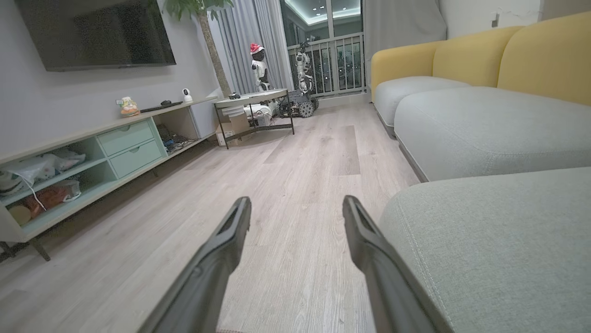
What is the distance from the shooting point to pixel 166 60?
2194 mm

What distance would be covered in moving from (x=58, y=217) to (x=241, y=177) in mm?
970

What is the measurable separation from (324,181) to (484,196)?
952mm

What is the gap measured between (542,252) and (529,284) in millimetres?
57

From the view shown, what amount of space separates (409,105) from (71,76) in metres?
2.154

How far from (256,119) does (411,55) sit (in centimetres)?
189.5

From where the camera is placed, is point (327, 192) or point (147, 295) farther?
point (327, 192)

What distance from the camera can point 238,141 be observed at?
2519 millimetres

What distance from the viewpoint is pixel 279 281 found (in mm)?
742

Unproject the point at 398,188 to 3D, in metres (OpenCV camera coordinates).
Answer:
(0.504, 0.108, 1.132)

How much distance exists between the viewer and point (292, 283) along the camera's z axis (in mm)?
730

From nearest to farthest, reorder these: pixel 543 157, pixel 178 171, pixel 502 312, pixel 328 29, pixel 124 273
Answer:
pixel 502 312 < pixel 543 157 < pixel 124 273 < pixel 178 171 < pixel 328 29

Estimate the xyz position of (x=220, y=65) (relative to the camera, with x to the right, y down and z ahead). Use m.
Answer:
(-0.905, -1.213, 2.766)

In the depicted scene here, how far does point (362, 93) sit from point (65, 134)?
11.188 feet

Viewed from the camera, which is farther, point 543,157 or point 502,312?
point 543,157

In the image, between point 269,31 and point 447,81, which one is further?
point 269,31

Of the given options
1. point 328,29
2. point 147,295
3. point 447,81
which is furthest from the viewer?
point 328,29

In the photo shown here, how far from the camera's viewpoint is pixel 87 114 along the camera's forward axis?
1559 mm

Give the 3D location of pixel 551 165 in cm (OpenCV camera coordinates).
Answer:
(63.0, -0.2, 54.5)

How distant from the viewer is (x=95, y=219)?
1.400 metres

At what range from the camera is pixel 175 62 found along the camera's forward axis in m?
2.323

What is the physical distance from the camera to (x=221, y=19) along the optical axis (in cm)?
325.5

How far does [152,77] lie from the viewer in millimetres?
2112
